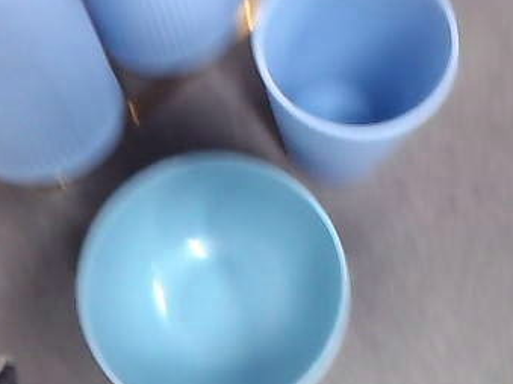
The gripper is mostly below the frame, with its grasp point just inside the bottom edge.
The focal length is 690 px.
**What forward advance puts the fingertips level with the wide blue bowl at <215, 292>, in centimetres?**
21.6 centimetres

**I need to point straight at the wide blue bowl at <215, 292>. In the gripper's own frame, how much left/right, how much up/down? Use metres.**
left 0.030 metres; down 0.093 metres

